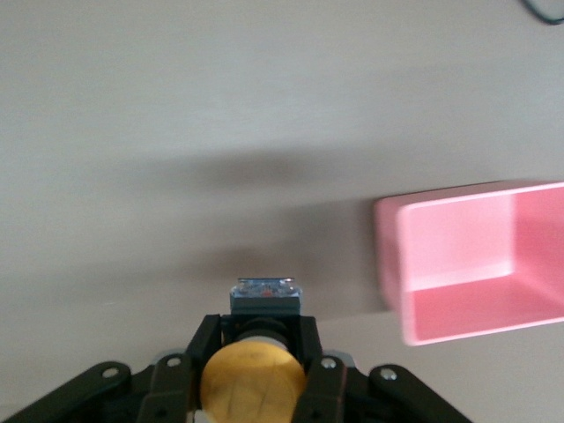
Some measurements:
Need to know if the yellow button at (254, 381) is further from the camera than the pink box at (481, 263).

No.

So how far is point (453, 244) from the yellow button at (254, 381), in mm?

267

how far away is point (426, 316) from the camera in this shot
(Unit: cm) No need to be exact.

28

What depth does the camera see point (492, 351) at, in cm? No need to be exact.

35

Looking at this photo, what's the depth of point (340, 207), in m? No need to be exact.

0.31

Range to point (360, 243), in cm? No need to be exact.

31

